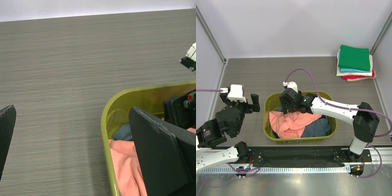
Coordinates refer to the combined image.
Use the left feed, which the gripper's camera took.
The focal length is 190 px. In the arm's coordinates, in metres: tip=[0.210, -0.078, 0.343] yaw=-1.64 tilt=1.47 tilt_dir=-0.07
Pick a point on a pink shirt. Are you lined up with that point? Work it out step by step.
Pink shirt: at (128, 169)
Spot straight below the gripper: (80, 177)
Gap right in the picture: about 0.096 m
Gap up in the picture: about 0.004 m
Picture right, in the arm's axes = (cos(yaw), sin(yaw)) = (cos(-1.64), sin(-1.64)) = (-0.069, -0.998)
Picture up, in the arm's axes = (-sin(yaw), cos(yaw)) = (0.998, -0.069)
Move = gap right * picture right + gap up * picture up = 0.096 * (-0.069, -0.998) + 0.004 * (0.998, -0.069) = (-0.003, -0.096) m
New position = tip + move = (0.210, -0.078) + (-0.003, -0.096) = (0.207, -0.174) m
Distance to move = sqrt((-0.003)^2 + (-0.096)^2) = 0.096 m
Lined up (within 0.02 m)? 0.096 >= 0.02, so no
